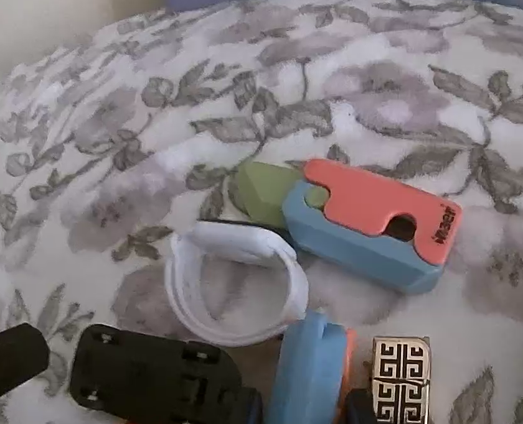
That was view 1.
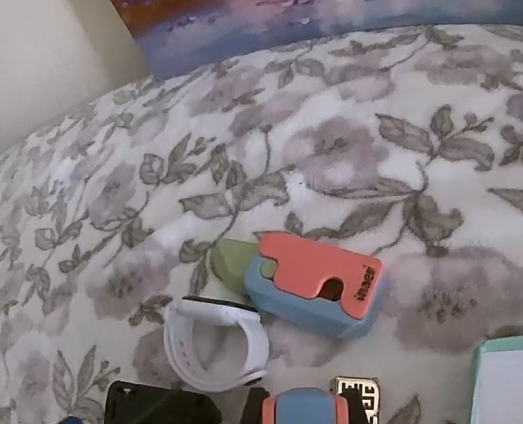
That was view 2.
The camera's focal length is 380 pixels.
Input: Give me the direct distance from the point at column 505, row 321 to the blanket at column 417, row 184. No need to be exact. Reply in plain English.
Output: Estimated: 93 mm.
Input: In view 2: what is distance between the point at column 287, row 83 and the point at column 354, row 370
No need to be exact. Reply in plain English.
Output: 241 mm or so.
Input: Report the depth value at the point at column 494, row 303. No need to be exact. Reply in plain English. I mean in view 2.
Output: 153 mm or so.
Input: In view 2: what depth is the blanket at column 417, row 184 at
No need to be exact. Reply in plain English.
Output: The blanket at column 417, row 184 sits about 208 mm away.
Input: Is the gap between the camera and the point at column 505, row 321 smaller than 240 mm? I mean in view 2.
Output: Yes.
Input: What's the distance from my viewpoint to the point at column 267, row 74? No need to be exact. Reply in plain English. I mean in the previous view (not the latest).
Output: The camera is 247 mm from the point at column 267, row 74.
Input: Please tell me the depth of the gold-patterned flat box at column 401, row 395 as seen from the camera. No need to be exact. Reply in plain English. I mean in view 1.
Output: About 107 mm.
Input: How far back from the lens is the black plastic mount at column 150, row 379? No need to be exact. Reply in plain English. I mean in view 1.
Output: I'd say 124 mm.
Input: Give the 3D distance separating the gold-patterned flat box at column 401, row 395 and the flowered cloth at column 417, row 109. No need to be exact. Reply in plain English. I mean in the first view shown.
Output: roughly 152 mm
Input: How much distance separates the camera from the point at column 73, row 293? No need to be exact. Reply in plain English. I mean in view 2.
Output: The camera is 283 mm from the point at column 73, row 293.
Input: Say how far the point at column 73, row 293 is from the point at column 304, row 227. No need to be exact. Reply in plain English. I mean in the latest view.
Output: Estimated: 197 mm.
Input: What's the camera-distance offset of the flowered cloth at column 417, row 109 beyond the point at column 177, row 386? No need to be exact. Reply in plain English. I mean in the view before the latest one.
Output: Close to 74 mm.
